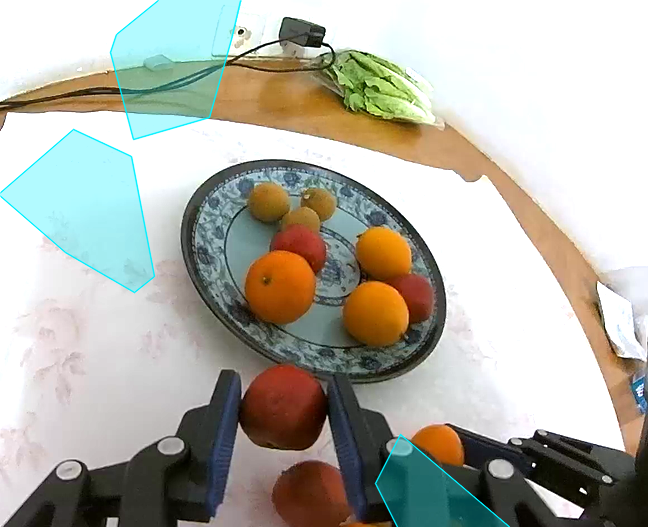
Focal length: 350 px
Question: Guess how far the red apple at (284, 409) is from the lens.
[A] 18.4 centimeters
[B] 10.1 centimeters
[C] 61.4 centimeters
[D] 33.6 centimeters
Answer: B

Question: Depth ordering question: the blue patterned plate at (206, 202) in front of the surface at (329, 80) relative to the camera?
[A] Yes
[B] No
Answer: A

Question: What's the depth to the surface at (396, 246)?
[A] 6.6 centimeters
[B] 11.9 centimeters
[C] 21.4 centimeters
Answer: C

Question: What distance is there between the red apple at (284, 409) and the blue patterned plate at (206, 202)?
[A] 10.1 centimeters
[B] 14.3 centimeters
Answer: B

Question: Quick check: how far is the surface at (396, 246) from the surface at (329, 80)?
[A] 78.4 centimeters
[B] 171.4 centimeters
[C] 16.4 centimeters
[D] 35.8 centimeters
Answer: D

